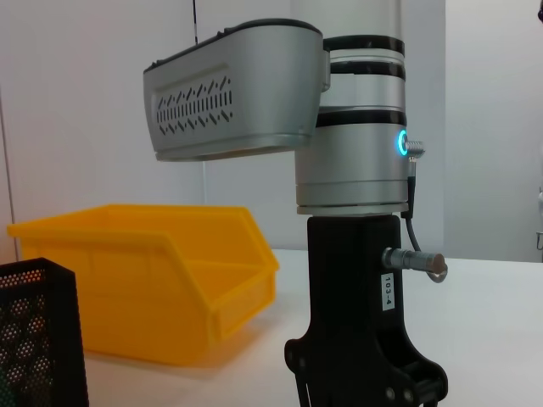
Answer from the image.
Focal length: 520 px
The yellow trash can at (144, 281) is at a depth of 425 mm.
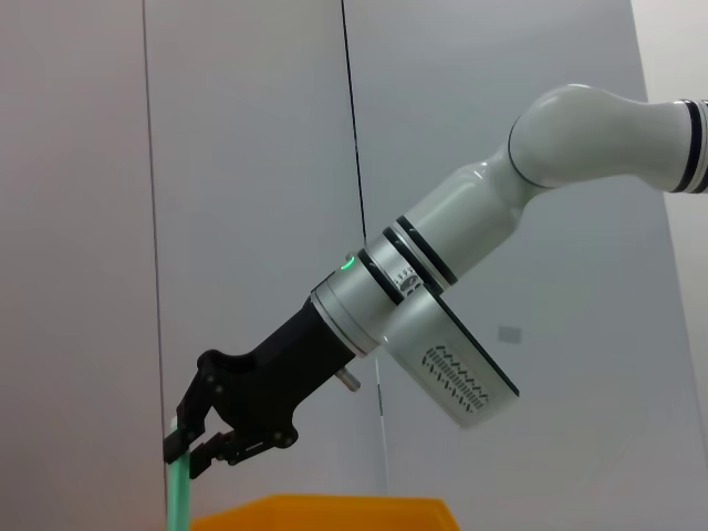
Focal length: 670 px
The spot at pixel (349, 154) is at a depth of 1007 mm.
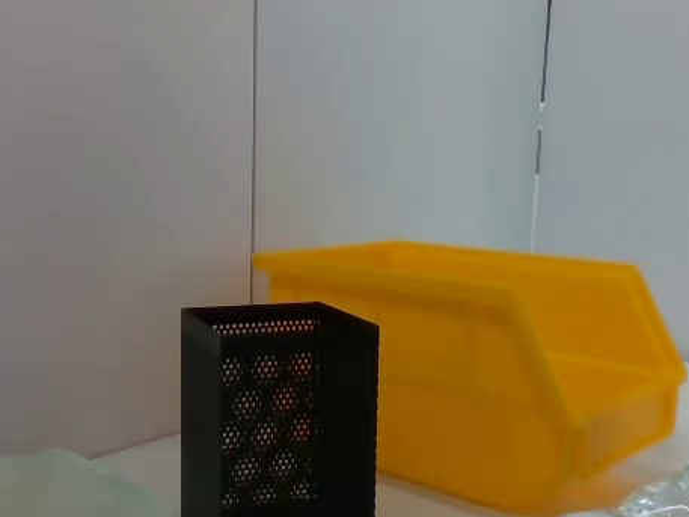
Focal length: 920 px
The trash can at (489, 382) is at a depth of 450 mm.
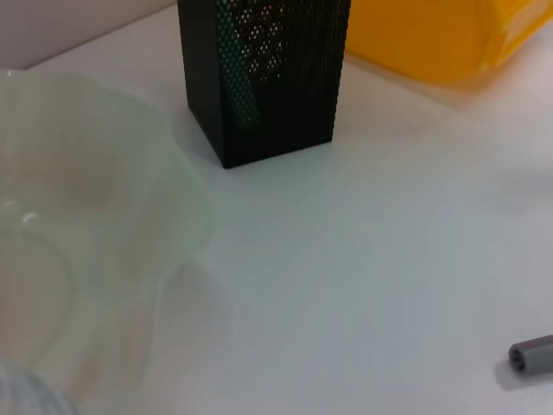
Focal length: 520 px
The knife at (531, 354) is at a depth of 207 mm.
